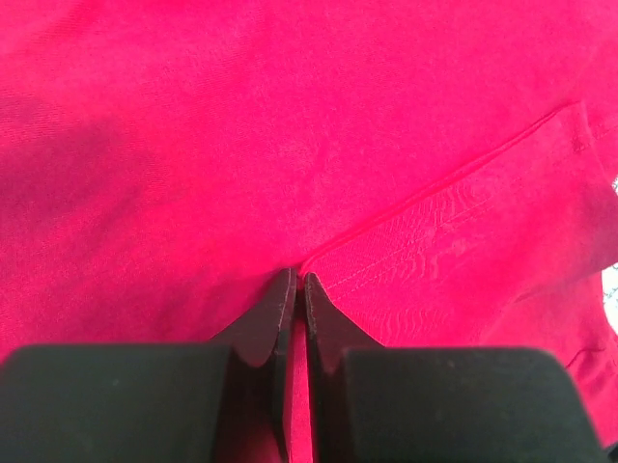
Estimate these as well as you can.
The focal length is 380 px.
**Question:** Let me know the depth of the spot at (549, 33). Measure in inches. Number only.
**Answer:** 7.0

**Question:** Is it the spot at (178, 167) or the spot at (468, 146) that's closer to the camera?
**Answer:** spot at (178, 167)

**Question:** Report the depth value at the spot at (507, 323). Measure in inches. Number only.
**Answer:** 7.8

**Question:** Find the depth of the spot at (37, 208). Measure in inches. Number only.
**Answer:** 4.3

**Question:** how far away is the spot at (330, 24) from the camera in this shot
Measure in inches. Number only.
**Answer:** 5.3

**Question:** How far from the camera would you say the spot at (299, 75) is? Measure in inches. Number only.
**Answer:** 5.3

